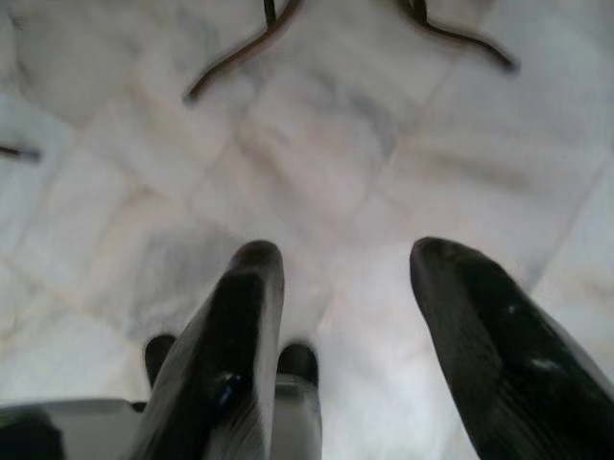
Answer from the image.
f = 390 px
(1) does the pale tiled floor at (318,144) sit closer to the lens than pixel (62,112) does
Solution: yes
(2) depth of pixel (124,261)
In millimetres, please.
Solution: approximately 709 millimetres
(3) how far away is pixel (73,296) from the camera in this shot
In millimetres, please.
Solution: approximately 701 millimetres
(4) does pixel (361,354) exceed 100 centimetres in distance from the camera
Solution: no
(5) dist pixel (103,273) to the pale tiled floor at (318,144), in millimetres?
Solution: approximately 460 millimetres
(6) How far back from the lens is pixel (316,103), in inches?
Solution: approximately 29.7 inches
